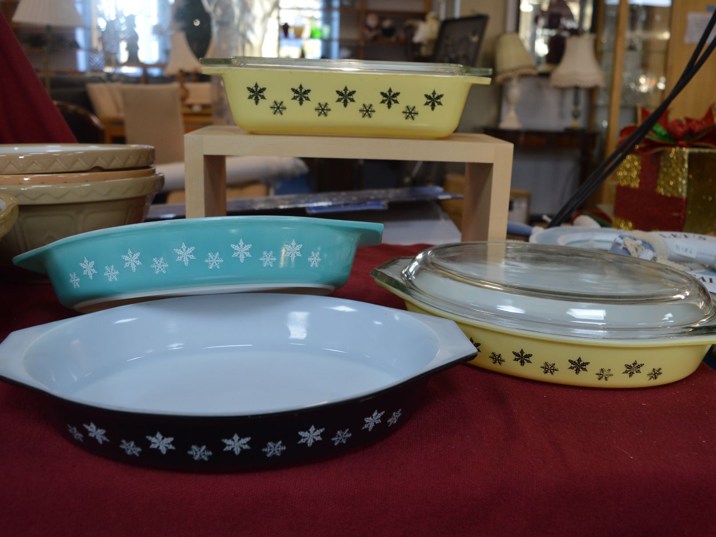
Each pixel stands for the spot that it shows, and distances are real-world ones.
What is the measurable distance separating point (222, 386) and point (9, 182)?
0.30m

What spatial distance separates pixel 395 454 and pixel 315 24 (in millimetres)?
5486

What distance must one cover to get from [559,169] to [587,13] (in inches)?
36.8

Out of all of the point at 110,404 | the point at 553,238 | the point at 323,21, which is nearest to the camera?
the point at 110,404

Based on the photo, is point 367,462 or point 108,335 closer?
point 367,462

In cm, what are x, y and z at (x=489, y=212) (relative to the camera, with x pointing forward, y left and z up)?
(60, -13, 5)

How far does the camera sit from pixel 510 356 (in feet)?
1.29

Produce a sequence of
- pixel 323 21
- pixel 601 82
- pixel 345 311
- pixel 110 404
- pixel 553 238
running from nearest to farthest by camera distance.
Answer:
pixel 110 404 < pixel 345 311 < pixel 553 238 < pixel 601 82 < pixel 323 21

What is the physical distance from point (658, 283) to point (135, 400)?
34cm

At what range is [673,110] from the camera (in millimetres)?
3542

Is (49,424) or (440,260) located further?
(440,260)

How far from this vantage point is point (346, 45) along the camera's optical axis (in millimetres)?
5322

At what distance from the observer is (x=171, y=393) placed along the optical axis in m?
0.35

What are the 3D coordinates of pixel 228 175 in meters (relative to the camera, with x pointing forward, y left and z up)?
(2.15, 0.45, 0.32)

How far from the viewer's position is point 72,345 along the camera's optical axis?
0.36 m

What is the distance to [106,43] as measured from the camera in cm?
576

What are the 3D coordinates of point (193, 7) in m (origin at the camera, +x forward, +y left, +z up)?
(5.74, 1.52, 2.41)

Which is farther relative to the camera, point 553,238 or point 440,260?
point 553,238

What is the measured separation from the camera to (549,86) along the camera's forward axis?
3.82 metres

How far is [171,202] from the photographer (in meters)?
2.26

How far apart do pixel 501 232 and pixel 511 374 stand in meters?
0.22

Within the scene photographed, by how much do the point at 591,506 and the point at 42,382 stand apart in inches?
10.9

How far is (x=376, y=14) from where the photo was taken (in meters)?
5.23
